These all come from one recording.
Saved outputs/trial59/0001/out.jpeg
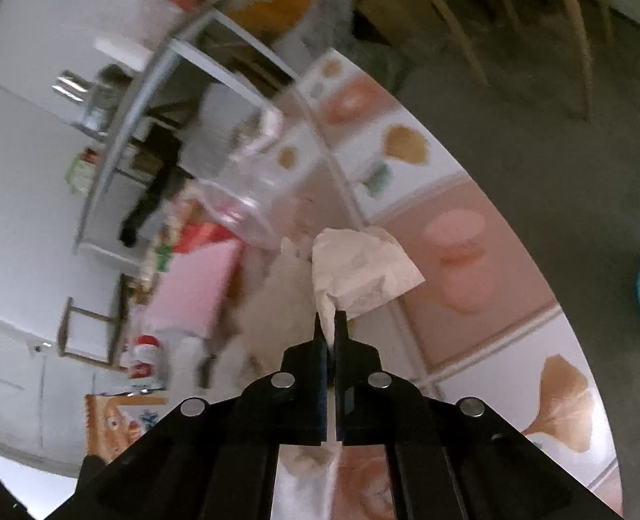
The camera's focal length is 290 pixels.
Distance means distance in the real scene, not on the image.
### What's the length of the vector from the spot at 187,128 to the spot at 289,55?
around 0.66 m

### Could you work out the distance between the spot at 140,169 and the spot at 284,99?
around 1.76 m

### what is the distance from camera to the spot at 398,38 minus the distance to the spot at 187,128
around -0.36 m

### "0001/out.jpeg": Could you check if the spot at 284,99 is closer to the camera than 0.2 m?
no

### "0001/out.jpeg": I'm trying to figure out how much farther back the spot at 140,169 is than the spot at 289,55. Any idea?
around 0.42 m

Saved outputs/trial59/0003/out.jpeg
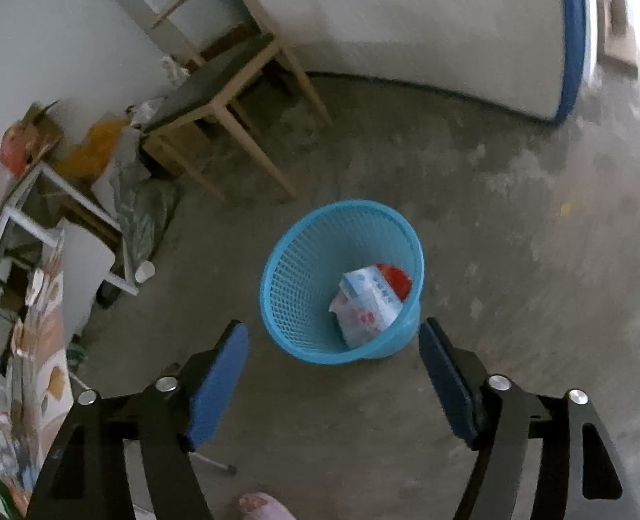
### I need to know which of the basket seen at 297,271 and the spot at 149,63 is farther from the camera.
the spot at 149,63

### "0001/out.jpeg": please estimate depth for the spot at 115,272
around 1.62 m

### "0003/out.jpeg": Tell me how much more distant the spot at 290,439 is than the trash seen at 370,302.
around 0.08 m

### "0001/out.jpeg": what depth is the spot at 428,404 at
around 0.07 m

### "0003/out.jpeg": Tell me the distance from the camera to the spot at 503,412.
around 0.06 m

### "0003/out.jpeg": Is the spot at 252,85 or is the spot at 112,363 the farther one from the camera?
the spot at 252,85

